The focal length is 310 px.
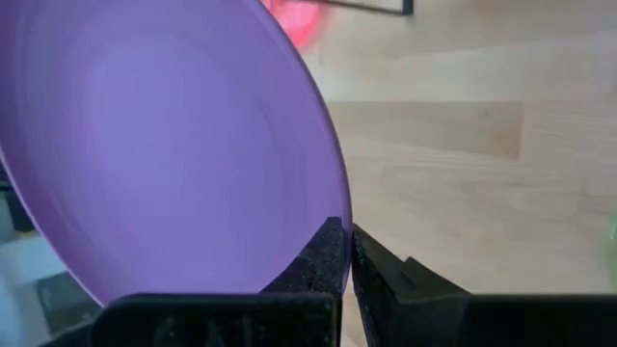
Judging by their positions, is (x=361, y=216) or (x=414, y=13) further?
(x=361, y=216)

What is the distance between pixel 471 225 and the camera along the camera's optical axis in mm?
310

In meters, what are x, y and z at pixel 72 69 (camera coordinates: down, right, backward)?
(-0.052, -0.116, -0.151)

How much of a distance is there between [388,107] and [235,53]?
27.0 centimetres

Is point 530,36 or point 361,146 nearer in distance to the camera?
point 530,36

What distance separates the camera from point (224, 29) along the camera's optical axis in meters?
0.11

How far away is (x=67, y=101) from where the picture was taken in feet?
0.52

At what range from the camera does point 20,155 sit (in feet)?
0.56

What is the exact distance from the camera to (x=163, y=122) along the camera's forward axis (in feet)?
0.48

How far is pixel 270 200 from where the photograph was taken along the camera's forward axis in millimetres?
136

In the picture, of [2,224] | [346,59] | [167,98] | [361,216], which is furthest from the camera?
[2,224]

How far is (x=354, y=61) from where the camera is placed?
38.0cm

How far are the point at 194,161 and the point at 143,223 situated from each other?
0.06 metres

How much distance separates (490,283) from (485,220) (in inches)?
2.59

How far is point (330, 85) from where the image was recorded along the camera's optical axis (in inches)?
16.60

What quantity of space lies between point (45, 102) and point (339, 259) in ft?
0.58

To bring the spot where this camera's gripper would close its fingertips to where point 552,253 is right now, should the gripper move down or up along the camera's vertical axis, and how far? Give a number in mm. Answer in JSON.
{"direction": "down", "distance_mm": 48}

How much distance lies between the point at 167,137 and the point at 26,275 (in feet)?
13.28

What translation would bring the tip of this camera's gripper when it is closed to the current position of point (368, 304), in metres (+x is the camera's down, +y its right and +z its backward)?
(0.012, 0.003, 0.034)

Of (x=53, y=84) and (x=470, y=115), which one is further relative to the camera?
(x=470, y=115)

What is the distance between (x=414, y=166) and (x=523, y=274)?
0.14 m

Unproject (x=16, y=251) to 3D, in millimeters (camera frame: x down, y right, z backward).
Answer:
(736, -2871, -3031)

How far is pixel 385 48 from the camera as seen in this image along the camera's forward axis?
34.4 centimetres

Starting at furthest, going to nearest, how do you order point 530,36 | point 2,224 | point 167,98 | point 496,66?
1. point 2,224
2. point 496,66
3. point 530,36
4. point 167,98

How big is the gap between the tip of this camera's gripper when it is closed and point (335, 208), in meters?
0.007

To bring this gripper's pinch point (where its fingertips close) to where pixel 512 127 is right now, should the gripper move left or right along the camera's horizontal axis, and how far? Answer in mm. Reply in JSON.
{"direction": "right", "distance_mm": 162}

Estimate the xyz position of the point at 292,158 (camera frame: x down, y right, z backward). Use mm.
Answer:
(-7, -7, -121)
